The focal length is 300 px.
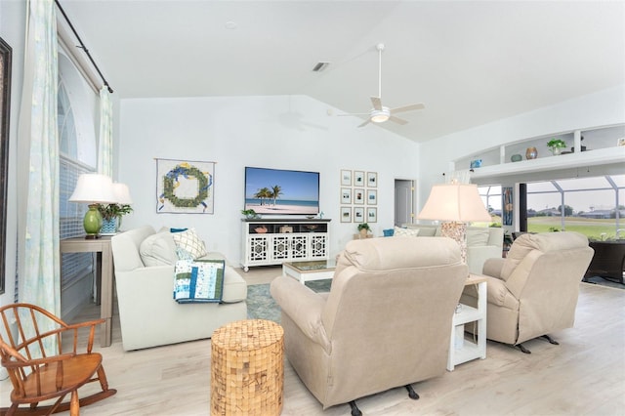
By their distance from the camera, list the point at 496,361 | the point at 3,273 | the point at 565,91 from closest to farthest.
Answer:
1. the point at 3,273
2. the point at 496,361
3. the point at 565,91

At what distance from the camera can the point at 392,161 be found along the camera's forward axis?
746cm

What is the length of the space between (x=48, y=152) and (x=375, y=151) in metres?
6.24

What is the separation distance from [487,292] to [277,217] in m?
4.24

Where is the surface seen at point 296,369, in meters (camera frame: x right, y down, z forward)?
(-0.10, 1.04, 1.93)

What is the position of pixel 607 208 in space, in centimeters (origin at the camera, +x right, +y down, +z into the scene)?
(708, 1, 719)

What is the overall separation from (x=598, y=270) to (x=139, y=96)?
26.5ft

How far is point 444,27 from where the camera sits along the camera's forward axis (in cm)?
378

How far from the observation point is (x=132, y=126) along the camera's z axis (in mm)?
5012

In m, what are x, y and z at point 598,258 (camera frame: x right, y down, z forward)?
(4.69, 0.83, 4.92)

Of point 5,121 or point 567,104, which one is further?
point 567,104

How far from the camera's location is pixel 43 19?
204 centimetres

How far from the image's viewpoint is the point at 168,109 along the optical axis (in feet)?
17.2

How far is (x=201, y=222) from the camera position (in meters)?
5.46

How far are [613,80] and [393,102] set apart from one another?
311 centimetres

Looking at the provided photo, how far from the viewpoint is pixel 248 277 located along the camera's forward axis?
4.88 metres

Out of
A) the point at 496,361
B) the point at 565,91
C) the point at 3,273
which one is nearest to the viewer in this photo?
the point at 3,273

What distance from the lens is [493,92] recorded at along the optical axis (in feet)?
16.3

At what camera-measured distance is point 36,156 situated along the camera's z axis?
77.2 inches

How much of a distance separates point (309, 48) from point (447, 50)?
1931 mm

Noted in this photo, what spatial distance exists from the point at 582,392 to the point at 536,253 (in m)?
0.87

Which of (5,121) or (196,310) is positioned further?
(196,310)
